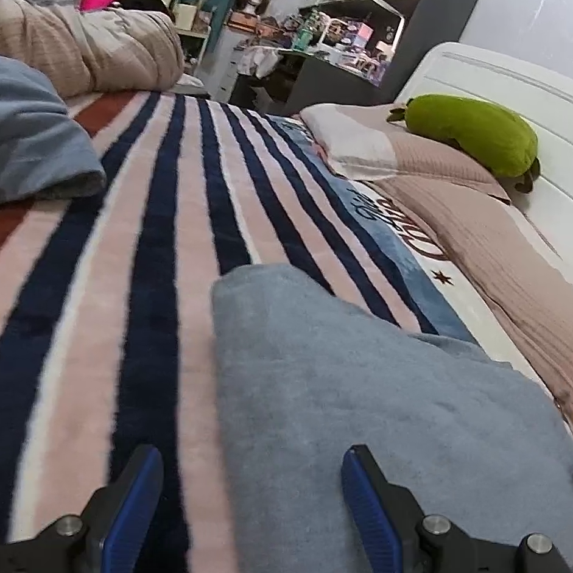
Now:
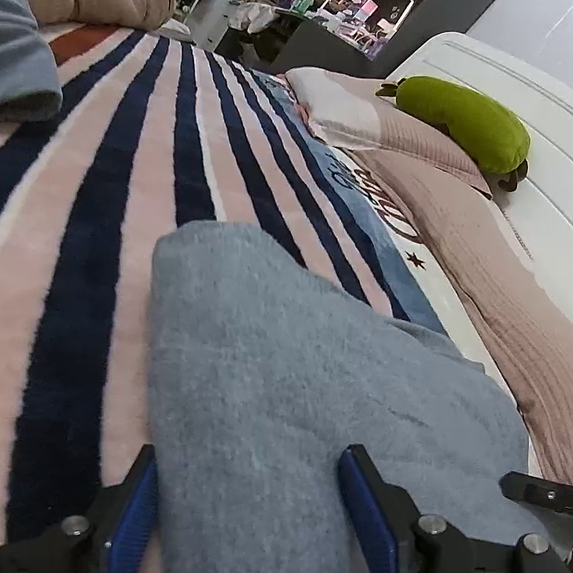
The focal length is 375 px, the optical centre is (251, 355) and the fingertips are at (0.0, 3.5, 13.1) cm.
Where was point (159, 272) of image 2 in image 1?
[218, 309]
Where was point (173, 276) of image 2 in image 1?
[230, 310]
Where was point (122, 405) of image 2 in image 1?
[193, 420]
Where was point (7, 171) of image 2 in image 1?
[69, 244]
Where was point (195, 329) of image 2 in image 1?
[252, 348]
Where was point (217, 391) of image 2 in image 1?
[274, 392]
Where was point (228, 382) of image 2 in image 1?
[282, 385]
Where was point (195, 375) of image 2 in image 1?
[256, 382]
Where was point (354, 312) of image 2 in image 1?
[384, 330]
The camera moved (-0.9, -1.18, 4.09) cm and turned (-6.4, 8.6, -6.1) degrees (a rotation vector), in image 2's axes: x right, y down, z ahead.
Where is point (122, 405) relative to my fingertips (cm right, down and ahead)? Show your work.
Match in image 1: (193, 420)
Lens distortion: small
Corrected for the turn = (193, 420) rotated by (6.4, -8.6, 6.1) degrees = (130, 369)
Shift in y = 369 − 405 = -36 px
Pixels from centre = 369 − 355 = 14 px
Depth = (focal length × move down − pixels from centre × move ahead) ÷ shift = (375 × (-1.18) − 14 × 4.09) ÷ (-36) = (-442.5 − 57.26) ÷ (-36) = -499.76 ÷ (-36) = 13.9 cm
Right of the camera ≈ -5.0 cm
Down from the camera ≈ 1.9 cm
Offset = (right, down, depth) − fingertips = (-5.0, 1.9, 13.9) − (0.0, 3.5, 13.1) = (-5.0, -1.6, 0.8) cm
Between the fingers? maybe
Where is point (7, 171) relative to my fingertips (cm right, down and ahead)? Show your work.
Match in image 1: (69, 244)
Lens distortion: too large to triangulate
Depth by eye ≈ 17.5 cm
Right of the camera ≈ -15.2 cm
Down from the camera ≈ -11.4 cm
Offset = (right, down, depth) − fingertips = (-15.2, -11.4, 17.5) − (0.0, 3.5, 13.1) = (-15.2, -14.9, 4.4) cm
Between the fingers? no
